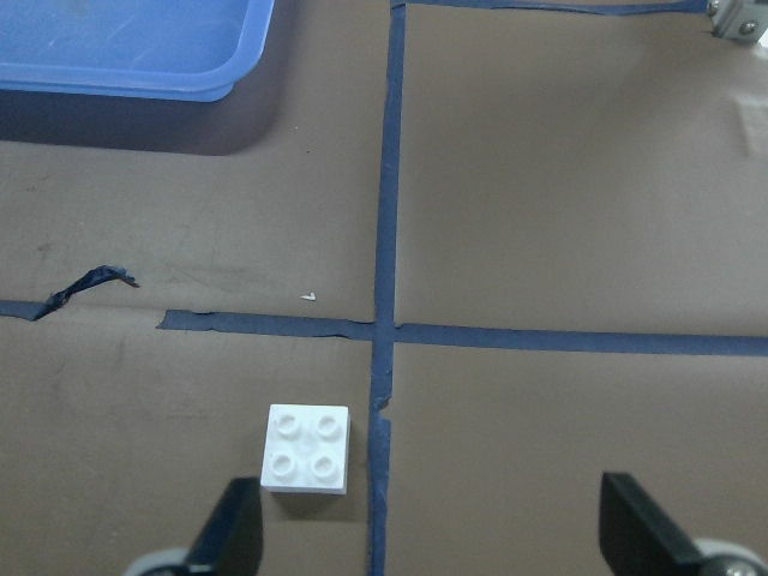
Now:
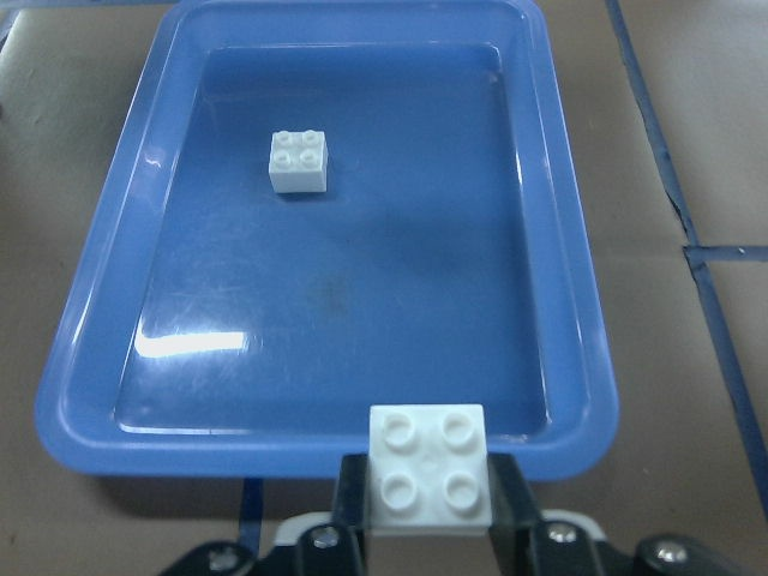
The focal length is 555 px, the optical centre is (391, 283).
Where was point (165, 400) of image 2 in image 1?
out of view
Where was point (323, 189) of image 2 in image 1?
out of view
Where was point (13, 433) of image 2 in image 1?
out of view
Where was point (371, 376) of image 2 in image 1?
[106, 38]
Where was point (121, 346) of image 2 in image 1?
out of view
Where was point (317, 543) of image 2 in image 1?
on the gripper
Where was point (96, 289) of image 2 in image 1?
out of view
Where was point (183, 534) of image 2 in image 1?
out of view
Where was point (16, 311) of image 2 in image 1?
out of view
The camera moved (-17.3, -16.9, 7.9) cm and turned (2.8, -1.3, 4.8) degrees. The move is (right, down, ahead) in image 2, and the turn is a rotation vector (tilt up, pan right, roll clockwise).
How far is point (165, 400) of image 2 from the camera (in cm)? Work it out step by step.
Same point in image 1: out of view, so can't triangulate
Estimated depth ≈ 27.6 cm
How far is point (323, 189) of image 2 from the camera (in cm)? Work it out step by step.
Same point in image 1: out of view, so can't triangulate
Estimated depth ≈ 33.7 cm
